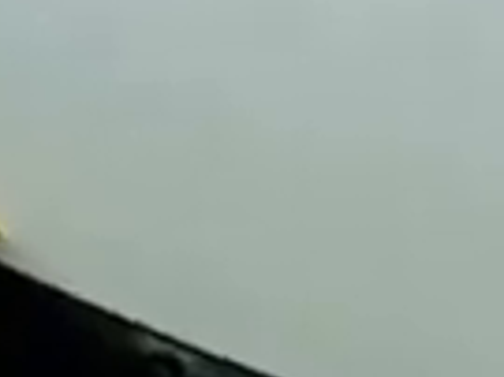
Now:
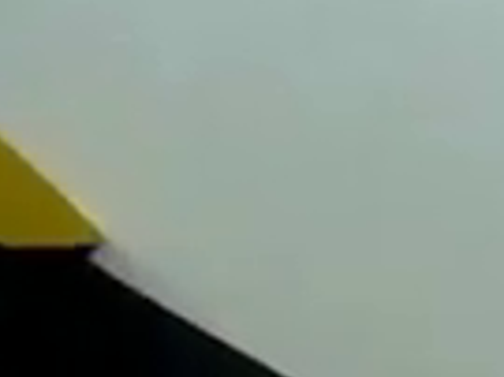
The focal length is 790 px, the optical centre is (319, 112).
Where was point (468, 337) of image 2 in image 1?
[306, 288]
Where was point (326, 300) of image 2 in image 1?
[181, 267]
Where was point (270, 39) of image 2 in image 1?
[122, 38]
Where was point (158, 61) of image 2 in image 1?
[34, 73]
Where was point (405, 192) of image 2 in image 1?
[240, 158]
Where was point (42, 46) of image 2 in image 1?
out of view
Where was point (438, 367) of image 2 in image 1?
[282, 319]
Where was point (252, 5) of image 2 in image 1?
[106, 11]
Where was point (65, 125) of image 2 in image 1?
out of view
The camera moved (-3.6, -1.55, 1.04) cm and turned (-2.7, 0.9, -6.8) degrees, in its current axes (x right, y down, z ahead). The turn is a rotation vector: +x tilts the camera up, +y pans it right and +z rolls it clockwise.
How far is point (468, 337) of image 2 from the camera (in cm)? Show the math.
Same point in image 1: (306, 288)
Lens distortion: too large to triangulate
Depth ≈ 14.0 cm
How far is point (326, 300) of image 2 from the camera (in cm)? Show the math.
Same point in image 1: (181, 267)
Lens distortion: small
With the camera's turn undone = (181, 267) rotated by (2.7, -0.9, 6.8) degrees = (154, 211)
Disparity in x = 154 - 326 = -172 px
Pixels from centre = 154 - 319 = -165 px
Depth = (focal length * move right - pixels from centre * move ahead) / disparity = (790 * (-3.6) - (-165) * 1.04) / (-172) = (-2844 - (-171.6)) / (-172) = -2672.4 / (-172) = 15.5 cm
